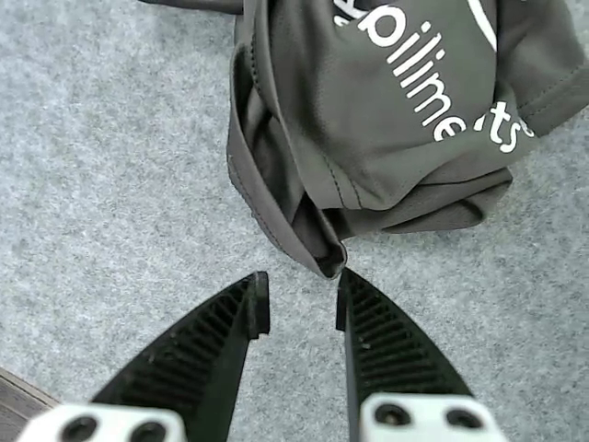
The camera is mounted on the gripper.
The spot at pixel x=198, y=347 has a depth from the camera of 10 centimetres.
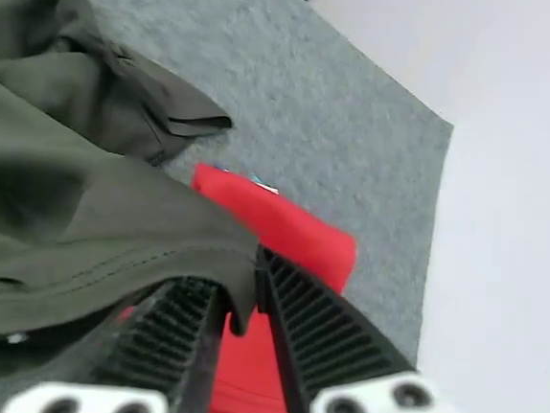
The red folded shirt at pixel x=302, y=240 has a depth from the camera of 35 centimetres.
